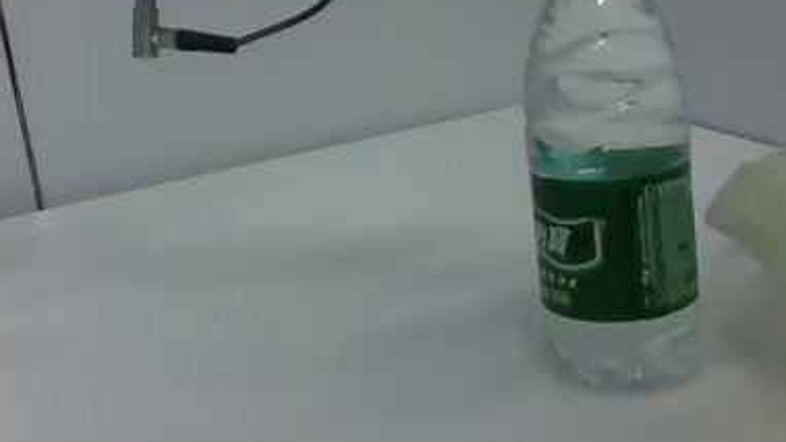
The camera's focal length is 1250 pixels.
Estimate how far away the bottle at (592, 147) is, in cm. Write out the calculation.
Physical span ≈ 5.6 cm
Opposite edges: (530, 153), (689, 138)
Span in pixels = √((689 - 530)² + (153 - 138)²) = 160 px
Distance from the camera = focal length × physical span / span in pixels = 1250 × 5.6 / 160 = 43.8 cm
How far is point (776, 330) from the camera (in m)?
0.50
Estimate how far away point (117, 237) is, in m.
0.73
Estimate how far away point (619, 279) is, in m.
0.44
